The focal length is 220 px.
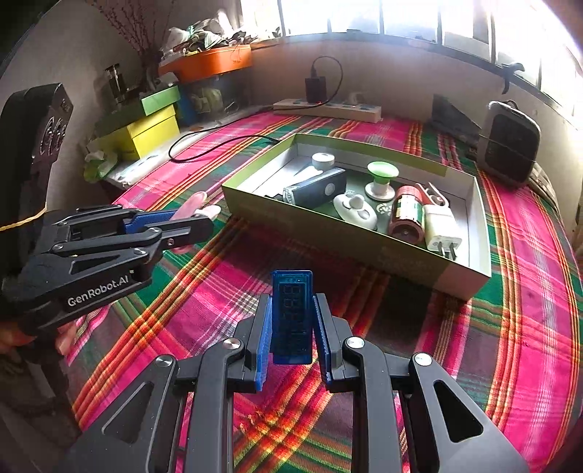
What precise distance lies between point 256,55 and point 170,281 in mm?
679

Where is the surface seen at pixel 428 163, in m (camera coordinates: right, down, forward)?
(0.159, -0.093, 0.210)

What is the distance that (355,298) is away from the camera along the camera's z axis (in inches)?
5.98

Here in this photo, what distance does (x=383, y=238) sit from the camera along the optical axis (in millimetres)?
142

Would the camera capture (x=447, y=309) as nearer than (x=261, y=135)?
Yes

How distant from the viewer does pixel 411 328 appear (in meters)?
0.13

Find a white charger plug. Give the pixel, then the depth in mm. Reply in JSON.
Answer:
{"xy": [441, 227], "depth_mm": 159}

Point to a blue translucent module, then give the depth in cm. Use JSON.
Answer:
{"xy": [292, 312], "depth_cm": 11.7}

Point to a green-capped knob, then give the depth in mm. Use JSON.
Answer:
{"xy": [382, 174], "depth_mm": 199}

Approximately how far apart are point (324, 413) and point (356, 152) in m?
0.27

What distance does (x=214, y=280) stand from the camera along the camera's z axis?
0.574 ft

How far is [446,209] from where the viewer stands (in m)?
0.17

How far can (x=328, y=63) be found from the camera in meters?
0.43

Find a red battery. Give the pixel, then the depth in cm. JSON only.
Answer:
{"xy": [406, 215], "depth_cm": 15.7}

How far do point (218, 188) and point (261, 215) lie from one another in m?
0.11

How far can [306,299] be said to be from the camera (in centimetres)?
11.9

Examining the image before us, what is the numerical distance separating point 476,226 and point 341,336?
18.2 cm

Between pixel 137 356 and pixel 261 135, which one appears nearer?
pixel 137 356

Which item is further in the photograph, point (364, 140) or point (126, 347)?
point (364, 140)

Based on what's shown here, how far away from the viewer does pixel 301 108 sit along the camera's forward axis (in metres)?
0.45

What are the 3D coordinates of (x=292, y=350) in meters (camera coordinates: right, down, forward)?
(0.001, 0.056, 0.109)

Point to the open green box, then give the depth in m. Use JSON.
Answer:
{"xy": [364, 247], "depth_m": 0.157}
